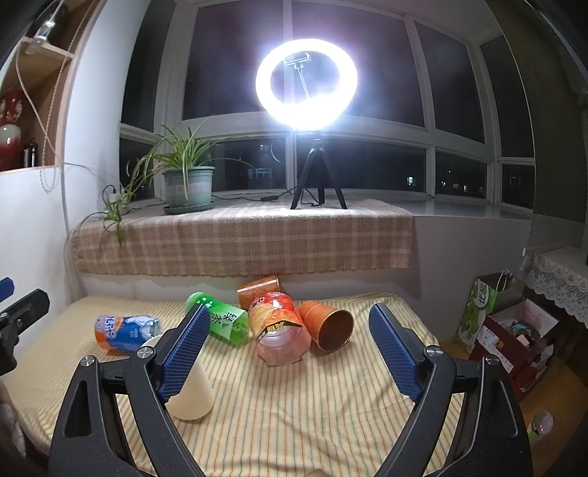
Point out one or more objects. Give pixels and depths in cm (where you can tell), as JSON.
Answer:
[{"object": "red-labelled jar", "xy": [279, 332], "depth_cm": 27.4}, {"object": "white cup", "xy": [193, 393], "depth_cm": 18.4}, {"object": "checked ledge", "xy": [239, 239], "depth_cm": 44.5}, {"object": "orange cup", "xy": [326, 326]}, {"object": "orange can", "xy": [259, 289]}]

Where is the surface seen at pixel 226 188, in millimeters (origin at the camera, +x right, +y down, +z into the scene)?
(-344, -303, 1179)

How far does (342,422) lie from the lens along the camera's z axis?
193 mm

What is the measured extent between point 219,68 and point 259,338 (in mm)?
1348

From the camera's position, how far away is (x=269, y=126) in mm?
1036

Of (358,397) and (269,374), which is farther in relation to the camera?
(269,374)

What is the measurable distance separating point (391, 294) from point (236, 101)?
1.15m

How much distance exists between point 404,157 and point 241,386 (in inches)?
53.68

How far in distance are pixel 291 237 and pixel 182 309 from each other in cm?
28.1

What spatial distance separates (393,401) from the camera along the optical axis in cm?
20.7

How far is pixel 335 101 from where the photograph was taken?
0.44m

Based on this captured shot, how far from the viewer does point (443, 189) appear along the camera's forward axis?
118.9 cm

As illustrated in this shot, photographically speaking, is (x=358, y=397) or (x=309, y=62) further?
(x=309, y=62)

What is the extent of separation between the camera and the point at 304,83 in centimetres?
45.0

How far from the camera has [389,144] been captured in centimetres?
112.5

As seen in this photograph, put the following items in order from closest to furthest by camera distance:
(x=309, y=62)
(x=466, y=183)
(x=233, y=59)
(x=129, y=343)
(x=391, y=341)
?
(x=391, y=341) < (x=129, y=343) < (x=309, y=62) < (x=233, y=59) < (x=466, y=183)

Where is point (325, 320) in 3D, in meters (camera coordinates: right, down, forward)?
(0.050, 0.107, 0.303)

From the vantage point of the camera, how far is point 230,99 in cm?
100.6
